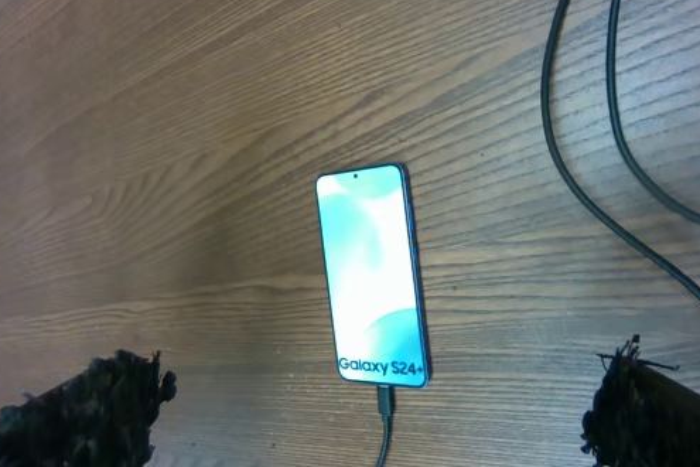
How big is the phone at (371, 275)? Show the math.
Real size ≈ 15.7 cm
Edges: (359, 168), (385, 383)
Size in pixels = √((385 − 359)² + (383 − 168)²) = 217 px
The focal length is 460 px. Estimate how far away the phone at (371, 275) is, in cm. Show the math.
Distance from the camera = focal length × real size / size in pixels = 460 × 15.7 / 217 = 33.3 cm
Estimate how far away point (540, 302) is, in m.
0.287
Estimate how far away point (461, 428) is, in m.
0.317
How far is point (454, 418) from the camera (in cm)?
31.9
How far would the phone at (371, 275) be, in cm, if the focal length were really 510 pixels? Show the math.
Distance from the camera = focal length × real size / size in pixels = 510 × 15.7 / 217 = 36.9 cm
